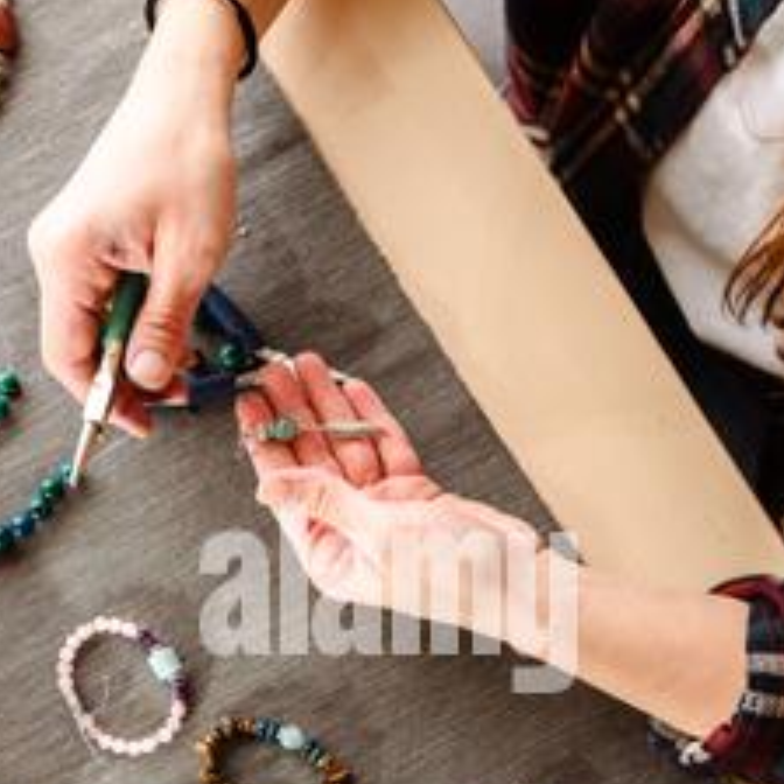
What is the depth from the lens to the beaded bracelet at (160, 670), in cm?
111.0
